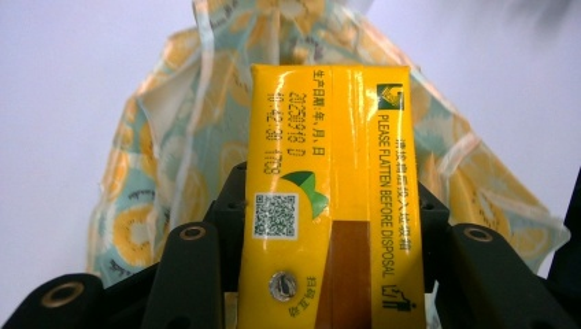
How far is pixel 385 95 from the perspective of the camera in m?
0.082

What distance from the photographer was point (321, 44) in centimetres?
18.8

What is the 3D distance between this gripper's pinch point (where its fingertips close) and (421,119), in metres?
0.091

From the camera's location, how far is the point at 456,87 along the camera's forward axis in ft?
0.792

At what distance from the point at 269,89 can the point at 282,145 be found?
0.017 m

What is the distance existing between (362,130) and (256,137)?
0.028 m

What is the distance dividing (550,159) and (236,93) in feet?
0.791

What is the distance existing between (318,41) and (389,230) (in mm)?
152

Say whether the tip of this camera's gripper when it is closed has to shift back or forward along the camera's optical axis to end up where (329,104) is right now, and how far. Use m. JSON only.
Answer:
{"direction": "back", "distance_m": 0.032}

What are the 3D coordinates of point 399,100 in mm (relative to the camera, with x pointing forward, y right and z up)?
(82, 30, 18)

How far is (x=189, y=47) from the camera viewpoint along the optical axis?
22.7 centimetres

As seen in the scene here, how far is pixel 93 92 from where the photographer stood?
24.2 centimetres

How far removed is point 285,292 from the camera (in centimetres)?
7.1

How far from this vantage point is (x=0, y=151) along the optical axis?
0.231 m

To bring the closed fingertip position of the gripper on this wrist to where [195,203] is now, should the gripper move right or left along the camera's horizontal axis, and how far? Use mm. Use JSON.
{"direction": "left", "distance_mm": 54}

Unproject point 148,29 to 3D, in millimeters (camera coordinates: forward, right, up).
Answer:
(254, -122, 116)

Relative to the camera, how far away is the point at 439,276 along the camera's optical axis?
0.076m

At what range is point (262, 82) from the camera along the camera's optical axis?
0.083 metres

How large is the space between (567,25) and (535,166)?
0.428 feet

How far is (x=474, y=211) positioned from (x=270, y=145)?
0.389ft

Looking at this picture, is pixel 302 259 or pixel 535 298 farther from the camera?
pixel 302 259

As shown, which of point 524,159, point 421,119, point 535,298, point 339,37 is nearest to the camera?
point 535,298

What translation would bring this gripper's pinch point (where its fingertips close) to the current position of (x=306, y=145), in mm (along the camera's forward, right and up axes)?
(-34, -5, 12)

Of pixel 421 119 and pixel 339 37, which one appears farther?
pixel 339 37

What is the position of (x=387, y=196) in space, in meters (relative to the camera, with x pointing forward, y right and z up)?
(0.076, 0.025, -0.008)

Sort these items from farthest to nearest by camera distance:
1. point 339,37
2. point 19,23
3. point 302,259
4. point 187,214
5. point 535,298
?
1. point 19,23
2. point 339,37
3. point 187,214
4. point 302,259
5. point 535,298

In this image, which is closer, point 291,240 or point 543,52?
point 291,240
